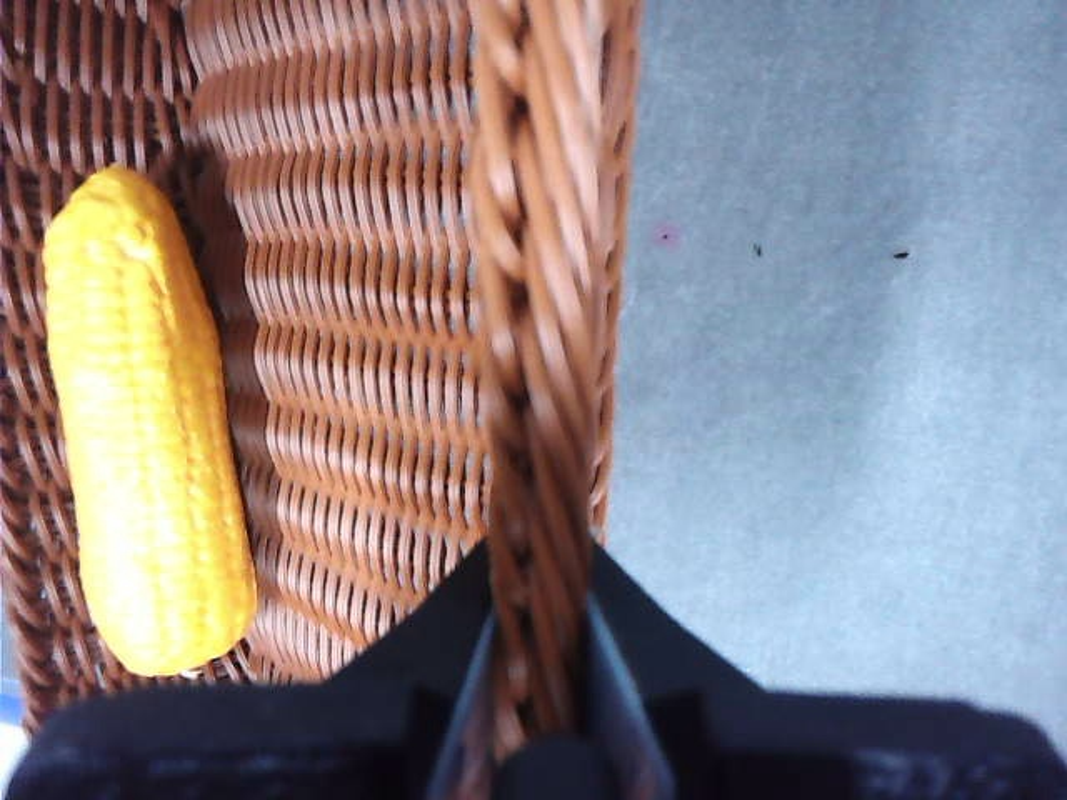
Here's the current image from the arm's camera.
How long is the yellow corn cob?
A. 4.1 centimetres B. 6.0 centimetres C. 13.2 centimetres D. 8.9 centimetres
C
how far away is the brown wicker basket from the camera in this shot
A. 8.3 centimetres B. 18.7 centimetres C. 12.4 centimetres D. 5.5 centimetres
B
